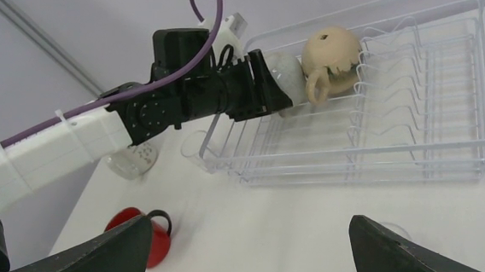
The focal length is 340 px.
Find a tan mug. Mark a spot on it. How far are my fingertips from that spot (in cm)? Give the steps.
Where the fingertips would meet: at (249, 221), depth: about 14.9 cm
Tan mug: at (330, 54), depth: about 53.4 cm
Forward = object depth - fingertip depth = 53.4 - 14.9 = 38.5 cm
Right of the fingertips: about 12.1 cm
Down from the fingertips: about -21.5 cm
Distance = sqrt(forward^2 + right^2 + down^2) = sqrt(38.5^2 + 12.1^2 + (-21.5)^2) = 45.7 cm
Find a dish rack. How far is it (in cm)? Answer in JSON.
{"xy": [422, 118], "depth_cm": 51.1}
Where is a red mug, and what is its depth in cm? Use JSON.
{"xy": [161, 236], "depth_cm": 59.7}
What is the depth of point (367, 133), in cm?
54.4
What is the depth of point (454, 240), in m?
0.394
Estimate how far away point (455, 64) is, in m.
0.537
